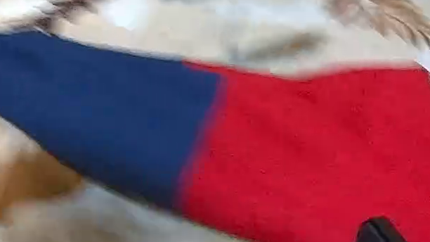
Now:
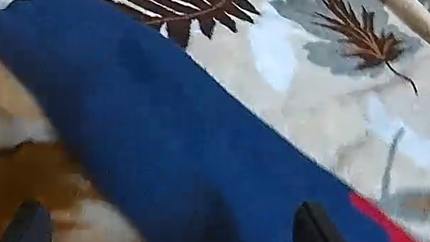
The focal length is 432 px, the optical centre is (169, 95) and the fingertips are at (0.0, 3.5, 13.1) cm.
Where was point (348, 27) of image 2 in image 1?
out of view
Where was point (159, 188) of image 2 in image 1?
[32, 110]
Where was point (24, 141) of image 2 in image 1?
out of view
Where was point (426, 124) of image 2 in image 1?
out of view
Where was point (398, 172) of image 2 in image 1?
[253, 36]
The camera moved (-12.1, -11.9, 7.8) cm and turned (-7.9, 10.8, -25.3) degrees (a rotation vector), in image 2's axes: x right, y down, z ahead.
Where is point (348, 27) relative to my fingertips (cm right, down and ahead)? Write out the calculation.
Match in image 1: out of view, so can't triangulate
Estimated depth ≈ 32.3 cm
Right of the camera ≈ 14.4 cm
Down from the camera ≈ -5.5 cm
From the fingertips = (right, down, depth) − fingertips = (14.4, -5.5, 32.3) − (0.0, 3.5, 13.1) = (14.4, -9.0, 19.2) cm
Between the fingers? no
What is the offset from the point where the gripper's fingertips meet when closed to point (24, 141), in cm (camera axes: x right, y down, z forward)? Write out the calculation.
Match in image 1: out of view, so can't triangulate
Estimated depth ≈ 15.6 cm
Right of the camera ≈ -5.5 cm
Down from the camera ≈ 1.7 cm
From the fingertips = (right, down, depth) − fingertips = (-5.5, 1.7, 15.6) − (0.0, 3.5, 13.1) = (-5.5, -1.8, 2.5) cm
Between the fingers? no
